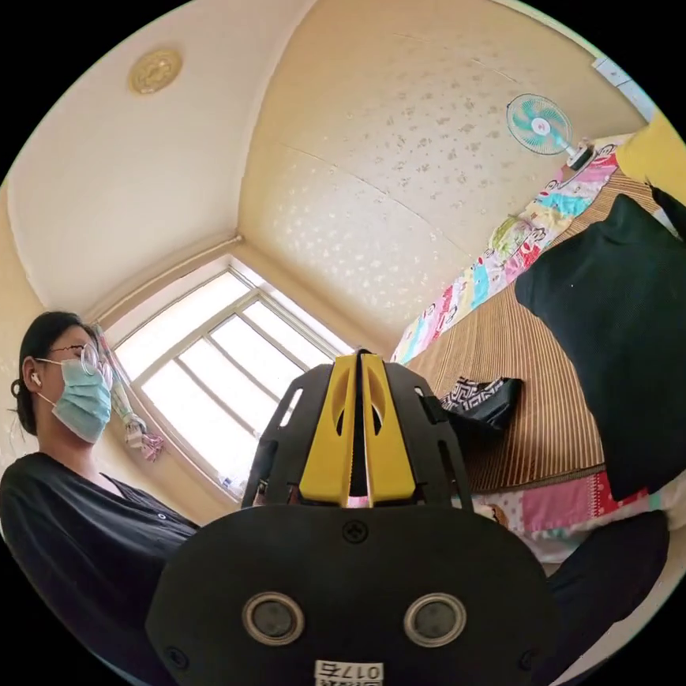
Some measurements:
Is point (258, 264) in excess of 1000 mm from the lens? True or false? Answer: True
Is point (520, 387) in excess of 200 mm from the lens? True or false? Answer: True
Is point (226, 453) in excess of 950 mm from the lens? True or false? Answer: True
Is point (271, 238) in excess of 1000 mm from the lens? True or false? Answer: True
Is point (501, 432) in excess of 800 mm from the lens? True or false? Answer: False
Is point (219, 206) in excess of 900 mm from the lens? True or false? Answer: True
